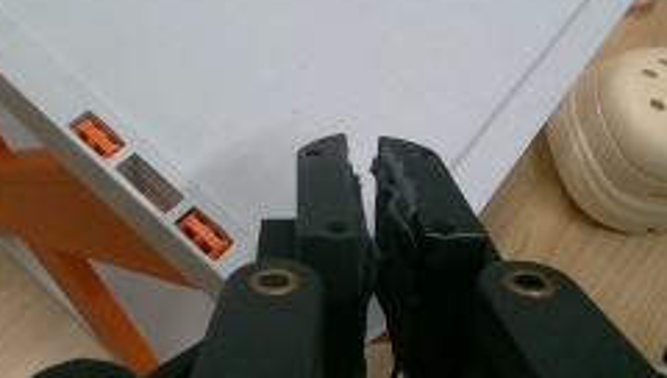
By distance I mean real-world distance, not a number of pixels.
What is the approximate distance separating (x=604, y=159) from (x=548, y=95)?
201mm

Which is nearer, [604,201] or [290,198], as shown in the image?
[290,198]

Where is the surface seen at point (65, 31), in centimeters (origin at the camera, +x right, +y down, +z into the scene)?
(-5.3, -3.1, 11.5)

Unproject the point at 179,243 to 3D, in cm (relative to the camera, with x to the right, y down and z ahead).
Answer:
(-2.6, 0.9, 10.2)

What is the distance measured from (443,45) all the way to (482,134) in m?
0.025

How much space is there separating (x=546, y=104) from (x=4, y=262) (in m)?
0.228

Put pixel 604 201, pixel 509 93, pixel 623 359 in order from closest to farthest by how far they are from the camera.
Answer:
pixel 623 359 < pixel 509 93 < pixel 604 201

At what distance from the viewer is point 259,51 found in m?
0.127

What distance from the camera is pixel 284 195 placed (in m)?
0.113

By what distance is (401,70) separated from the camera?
13.5 centimetres

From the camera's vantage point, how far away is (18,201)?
168 mm

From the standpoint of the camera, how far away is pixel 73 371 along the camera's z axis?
0.195 ft

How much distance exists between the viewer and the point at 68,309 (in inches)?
9.76

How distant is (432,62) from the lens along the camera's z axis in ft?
0.455

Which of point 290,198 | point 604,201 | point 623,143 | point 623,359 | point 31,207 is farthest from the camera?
point 604,201

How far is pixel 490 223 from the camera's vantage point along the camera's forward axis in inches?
13.08

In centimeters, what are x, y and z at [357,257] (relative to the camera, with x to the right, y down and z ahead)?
(0.3, 0.9, 7.7)

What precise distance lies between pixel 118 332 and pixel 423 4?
0.151 m

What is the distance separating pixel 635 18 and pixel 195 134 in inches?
17.30

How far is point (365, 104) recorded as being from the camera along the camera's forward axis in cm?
12.8

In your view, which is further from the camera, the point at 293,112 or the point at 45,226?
the point at 45,226

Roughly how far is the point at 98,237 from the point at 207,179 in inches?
1.77

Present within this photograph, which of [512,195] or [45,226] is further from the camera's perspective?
[512,195]
